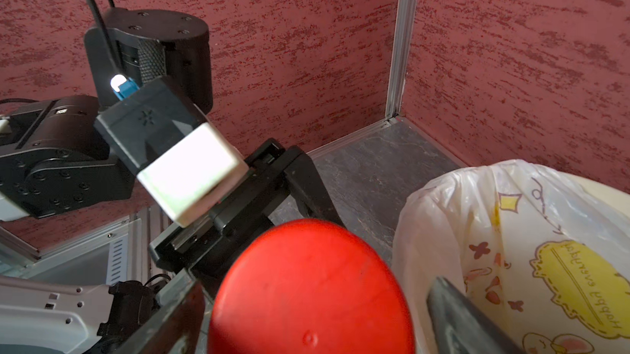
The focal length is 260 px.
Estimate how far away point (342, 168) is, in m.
0.70
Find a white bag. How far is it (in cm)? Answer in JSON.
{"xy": [554, 264], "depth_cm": 26.8}
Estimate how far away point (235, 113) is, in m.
0.62
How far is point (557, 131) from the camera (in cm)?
46.9
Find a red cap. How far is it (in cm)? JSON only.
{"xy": [311, 316], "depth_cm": 8.0}
